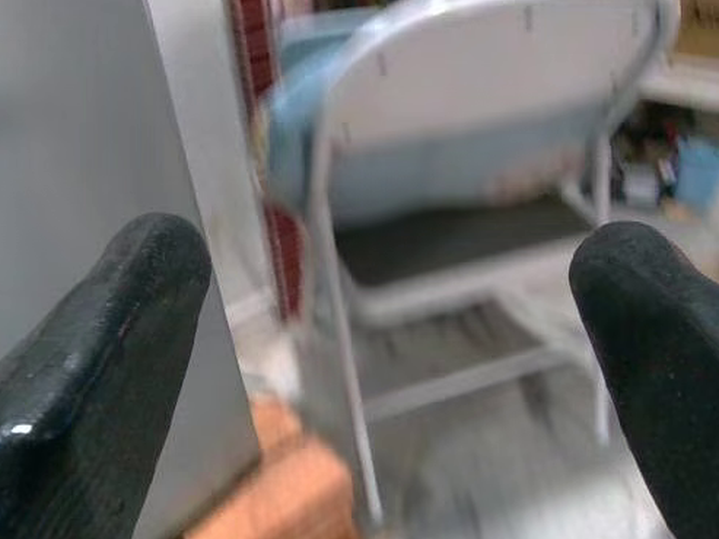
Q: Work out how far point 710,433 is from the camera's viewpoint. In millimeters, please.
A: Roughly 70 millimeters from the viewpoint.
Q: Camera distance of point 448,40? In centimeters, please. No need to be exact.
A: Point 448,40 sits about 54 centimeters away.
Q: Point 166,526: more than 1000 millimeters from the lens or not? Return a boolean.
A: false
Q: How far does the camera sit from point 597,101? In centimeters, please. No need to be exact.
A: 74 centimeters.
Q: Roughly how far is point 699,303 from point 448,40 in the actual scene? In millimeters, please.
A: I'd say 514 millimeters.
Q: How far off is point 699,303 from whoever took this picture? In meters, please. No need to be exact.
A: I'd say 0.07 meters.
